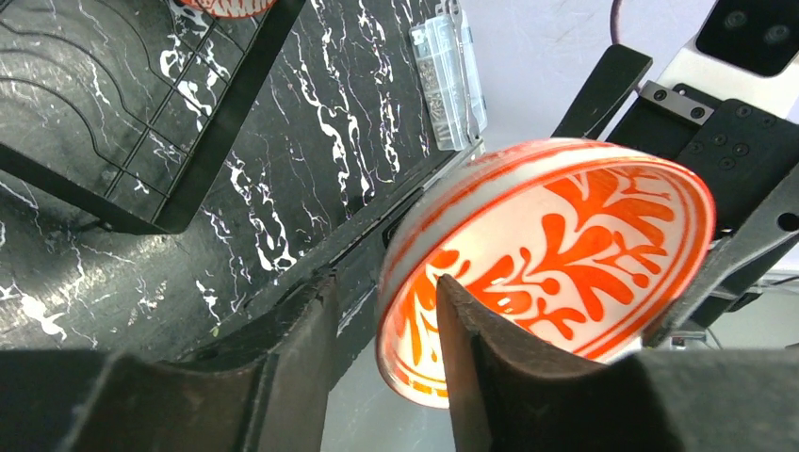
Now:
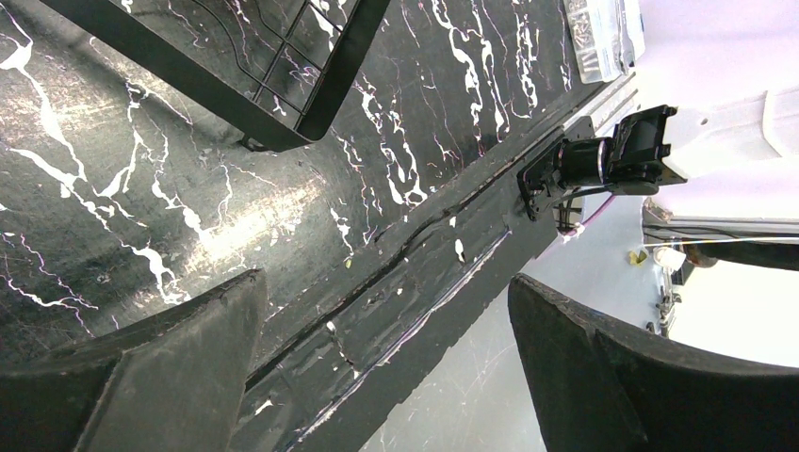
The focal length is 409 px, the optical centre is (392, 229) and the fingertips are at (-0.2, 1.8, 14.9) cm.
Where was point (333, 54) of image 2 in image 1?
[201, 135]
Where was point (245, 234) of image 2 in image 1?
[99, 316]
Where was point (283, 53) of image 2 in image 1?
[147, 133]
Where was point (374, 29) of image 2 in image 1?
[245, 113]
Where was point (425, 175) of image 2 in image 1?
[294, 241]
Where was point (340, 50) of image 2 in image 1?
[209, 133]
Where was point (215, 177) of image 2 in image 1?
[64, 260]
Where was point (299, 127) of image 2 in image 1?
[162, 210]
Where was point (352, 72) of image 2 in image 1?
[222, 154]
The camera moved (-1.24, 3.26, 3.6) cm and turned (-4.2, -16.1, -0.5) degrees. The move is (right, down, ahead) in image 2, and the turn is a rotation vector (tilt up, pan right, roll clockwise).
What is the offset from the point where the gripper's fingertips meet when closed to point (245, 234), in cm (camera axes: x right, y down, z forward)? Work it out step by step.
Same point in image 1: (99, 316)
Lens distortion: small
Without the rotation = (99, 316) rotated by (4.2, 16.1, 0.5) degrees = (249, 274)
Parallax in y = 274 - 234 = 40 px
Pixels from centre = 274 - 229 = 45 px
Depth = (focal length * move down - pixels from centre * move ahead) / parallax = (409 * 3.26 - 45 * 3.6) / 40 = (1333.34 - 162) / 40 = 1171.34 / 40 = 29.3 cm
Right of the camera = (x - centre x) * depth / focal length = (245 - 392) * 29.3 / 409 = -10.5 cm
Down from the camera = (y - centre y) * depth / focal length = (234 - 229) * 29.3 / 409 = 0.4 cm
Offset = (right, down, depth) - fingertips = (-10.5, 0.4, 29.3) - (-0.2, 1.8, 14.9) = (-10.3, -1.4, 14.4) cm
Between the fingers? no
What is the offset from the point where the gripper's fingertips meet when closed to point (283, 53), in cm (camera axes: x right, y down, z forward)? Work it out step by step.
Same point in image 1: (147, 133)
Lens distortion: small
Without the rotation = (147, 133) rotated by (4.2, 16.1, 0.5) degrees = (282, 112)
Parallax in y = 112 - 53 = 59 px
Pixels from centre = 112 - 229 = -117 px
Depth = (focal length * move down - pixels from centre * move ahead) / parallax = (409 * 3.26 - (-117) * 3.6) / 59 = (1333.34 - (-421.2)) / 59 = 1754.54 / 59 = 29.7 cm
Right of the camera: about -8.0 cm
Down from the camera: about -13.0 cm
Offset = (right, down, depth) - fingertips = (-8.0, -13.0, 29.7) - (-0.2, 1.8, 14.9) = (-7.8, -14.8, 14.8) cm
Between the fingers? no
